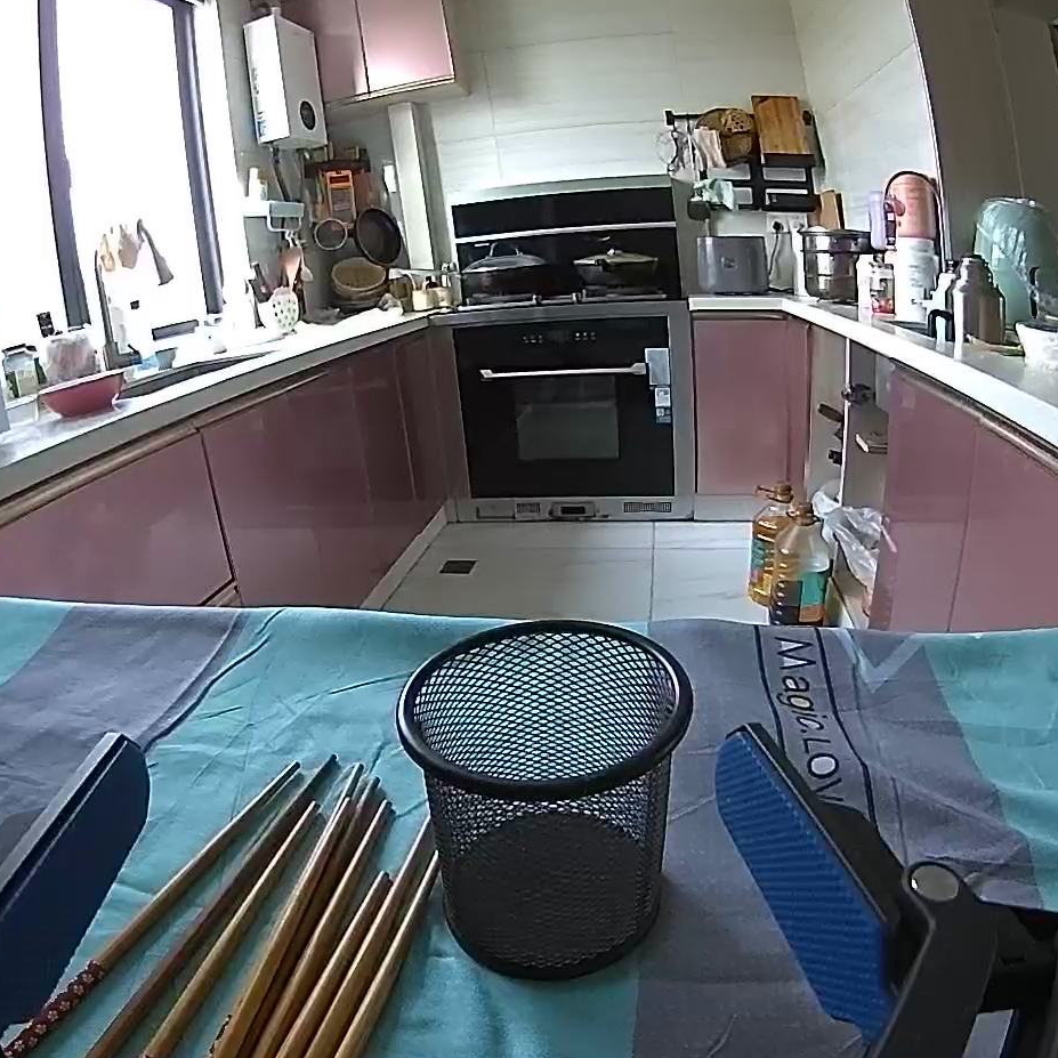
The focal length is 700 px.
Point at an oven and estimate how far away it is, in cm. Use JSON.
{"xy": [572, 395], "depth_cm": 239.4}
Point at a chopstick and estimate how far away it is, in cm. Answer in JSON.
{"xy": [26, 1040], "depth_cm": 18.0}
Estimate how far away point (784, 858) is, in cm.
8.5
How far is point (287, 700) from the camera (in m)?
0.393
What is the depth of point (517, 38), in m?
2.343
